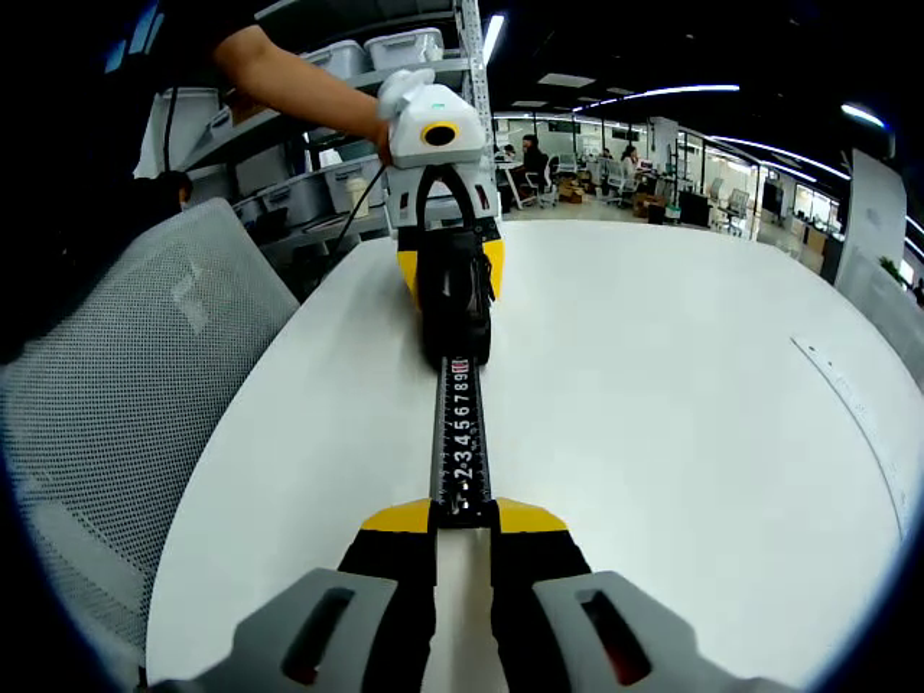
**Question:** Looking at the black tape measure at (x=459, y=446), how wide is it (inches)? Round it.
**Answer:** 1in

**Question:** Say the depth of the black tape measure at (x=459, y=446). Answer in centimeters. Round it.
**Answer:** 14cm

